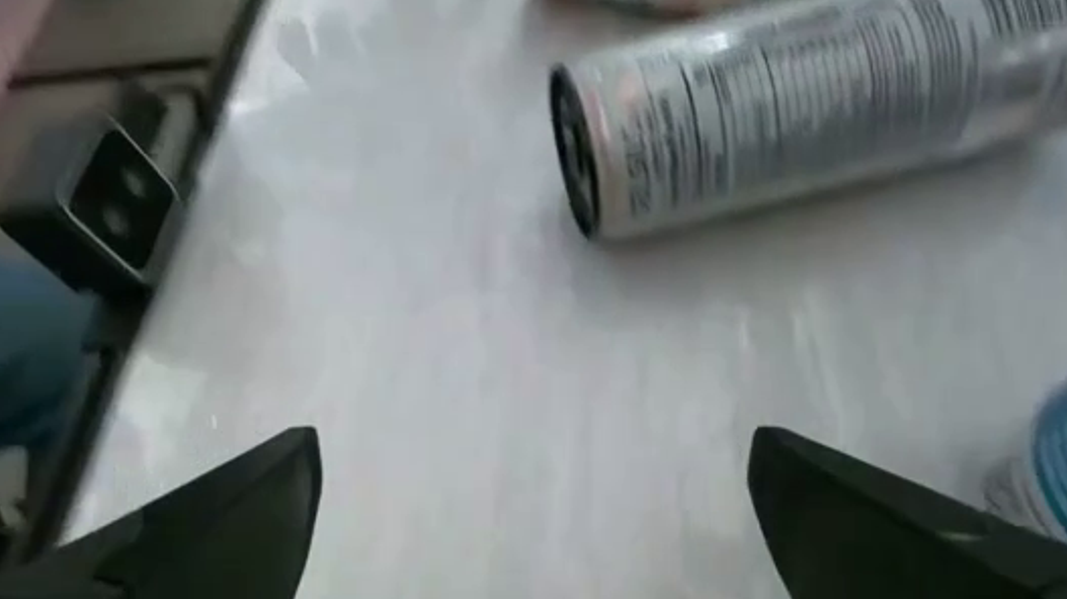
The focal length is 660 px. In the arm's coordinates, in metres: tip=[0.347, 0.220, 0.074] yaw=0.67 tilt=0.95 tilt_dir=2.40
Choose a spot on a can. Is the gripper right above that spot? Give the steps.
Can: pixel (812, 94)
Spot straight below the gripper: (580, 578)
Offset right in the image ≈ 0.074 m
Offset up in the image ≈ 0.108 m
Image right, in the arm's axes = (cos(yaw), sin(yaw)) = (cos(0.67), sin(0.67)) = (0.784, 0.621)
Image up, in the arm's axes = (-sin(yaw), cos(yaw)) = (-0.621, 0.784)
Move = offset right × image right + offset up × image up = 0.074 × (0.784, 0.621) + 0.108 × (-0.621, 0.784) = (-0.009, 0.131) m
Target = tip + move = (0.347, 0.220) + (-0.009, 0.131) = (0.338, 0.351) m
Length of the move = √((-0.009)² + 0.131²) = 0.131 m
Lined up (within 0.02 m)? 0.131 ≥ 0.02, so no
